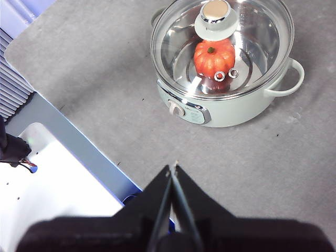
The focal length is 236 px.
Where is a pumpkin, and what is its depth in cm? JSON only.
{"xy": [212, 57], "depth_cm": 43.4}
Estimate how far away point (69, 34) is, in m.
0.688
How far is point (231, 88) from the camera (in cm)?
48.4
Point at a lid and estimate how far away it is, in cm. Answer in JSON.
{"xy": [178, 37], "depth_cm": 49.6}
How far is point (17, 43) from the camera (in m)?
0.718
